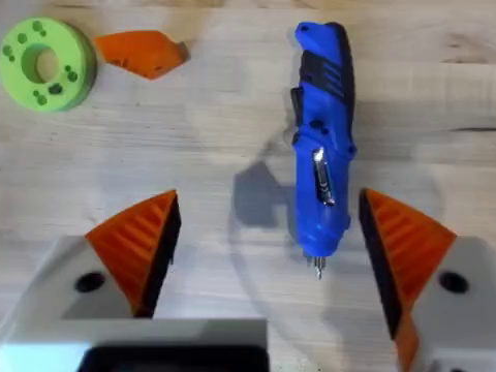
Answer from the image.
Along whichever side is longest, how long is the blue screwdriver? A rough figure will do. Write numbers in words.
Two hundred one millimetres
How wide is the blue screwdriver, for grasping purposes? A rough figure will do. Write numbers in words.
Fifty-three millimetres
